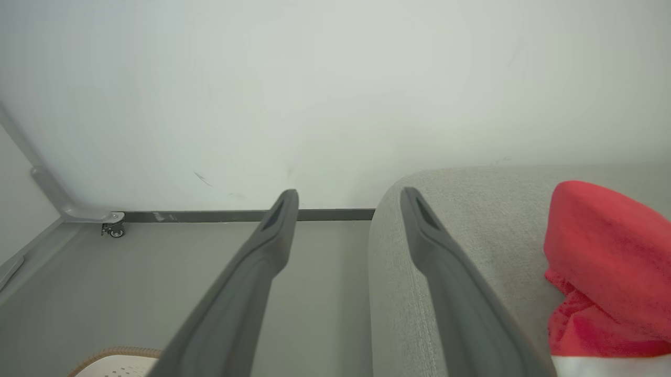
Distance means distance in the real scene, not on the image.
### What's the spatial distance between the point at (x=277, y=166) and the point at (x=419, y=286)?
22.0 inches

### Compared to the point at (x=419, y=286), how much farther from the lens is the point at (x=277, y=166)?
17.8 inches

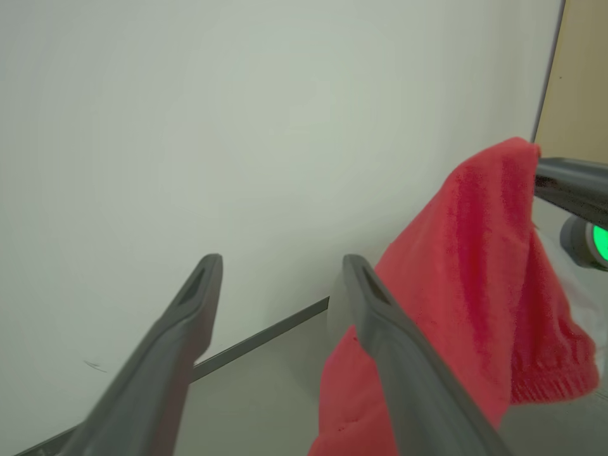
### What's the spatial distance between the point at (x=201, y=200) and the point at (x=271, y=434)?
22.3 inches

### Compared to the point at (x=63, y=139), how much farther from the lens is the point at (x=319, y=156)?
14.1 inches

